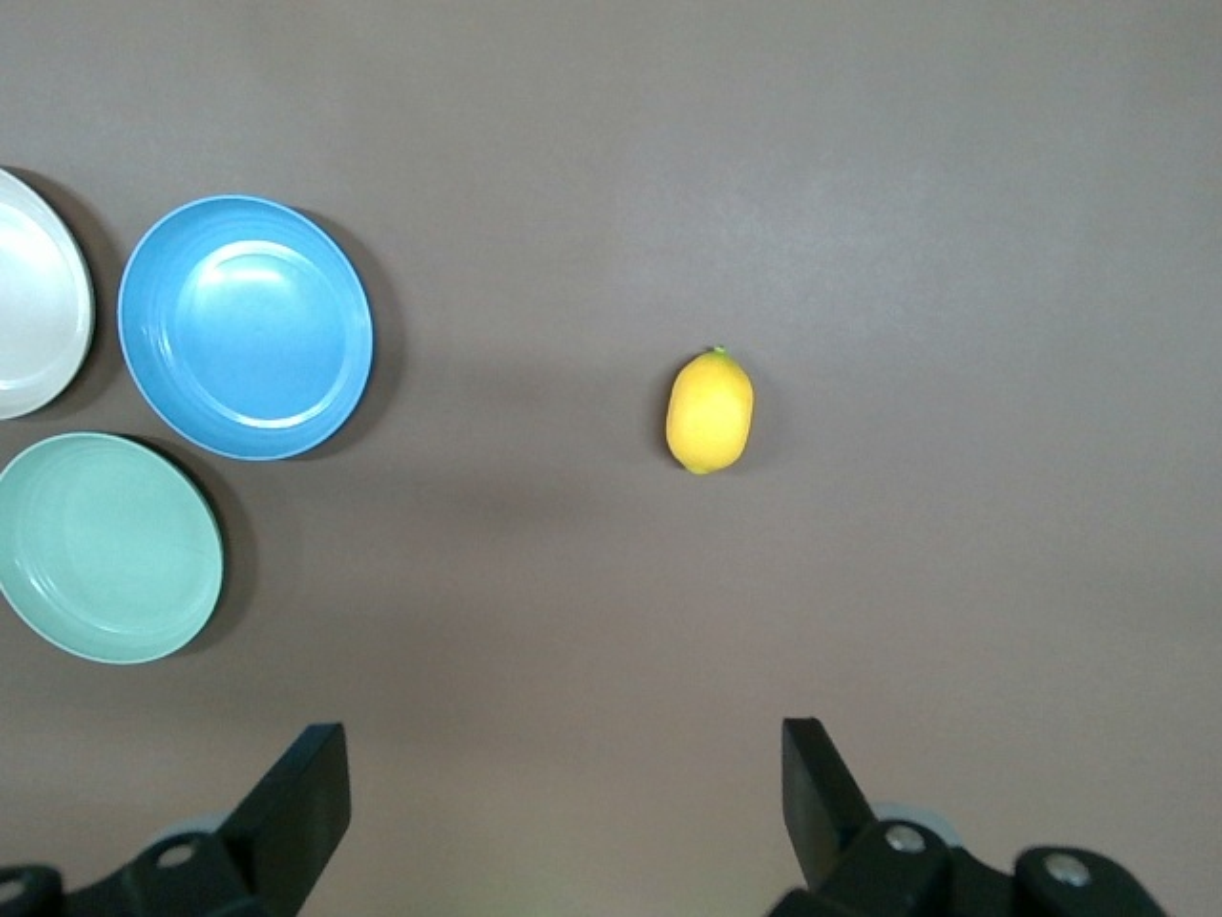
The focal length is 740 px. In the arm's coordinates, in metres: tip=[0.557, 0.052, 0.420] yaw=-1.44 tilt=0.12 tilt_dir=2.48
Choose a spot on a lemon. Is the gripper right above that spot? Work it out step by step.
Lemon: at (711, 396)
Where the gripper would land: (641, 430)
Gap right in the image ~ 0.051 m
Gap up in the image ~ 0.034 m
Image right, in the arm's axes = (cos(yaw), sin(yaw)) = (cos(-1.44), sin(-1.44)) = (0.130, -0.991)
Image up, in the arm's axes = (-sin(yaw), cos(yaw)) = (0.991, 0.130)
Move = gap right * image right + gap up * image up = 0.051 * (0.130, -0.991) + 0.034 * (0.991, 0.130) = (0.040, -0.046) m
Goal = tip + move = (0.557, 0.052) + (0.040, -0.046) = (0.597, 0.006) m
Length of the move = sqrt(0.040**2 + (-0.046)**2) = 0.061 m
Lined up (within 0.02 m)? 0.061 >= 0.02, so no
